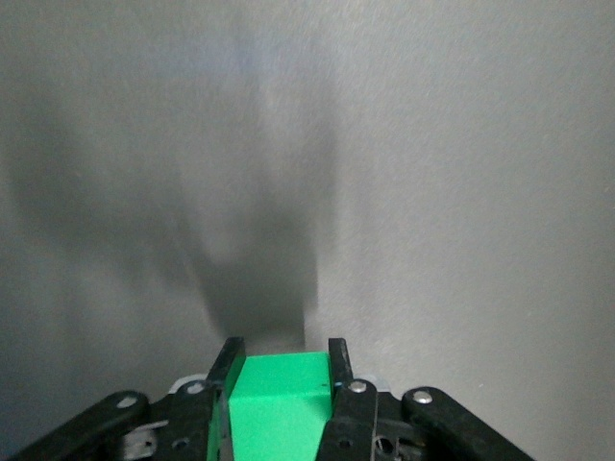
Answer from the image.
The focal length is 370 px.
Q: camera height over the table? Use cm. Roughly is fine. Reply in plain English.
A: The camera is at 17 cm.
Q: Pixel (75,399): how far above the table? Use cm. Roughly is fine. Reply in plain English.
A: It's 0 cm up.
